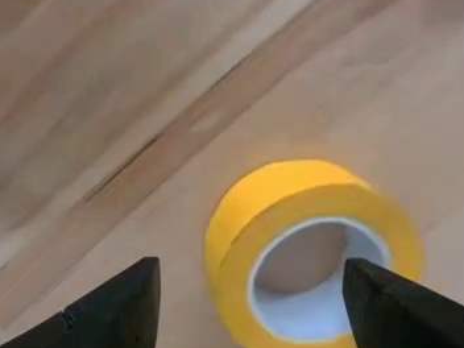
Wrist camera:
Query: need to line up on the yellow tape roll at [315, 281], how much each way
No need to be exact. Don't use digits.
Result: right: twenty-six millimetres; down: twenty-two millimetres
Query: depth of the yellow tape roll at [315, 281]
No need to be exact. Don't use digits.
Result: one hundred fifty-one millimetres
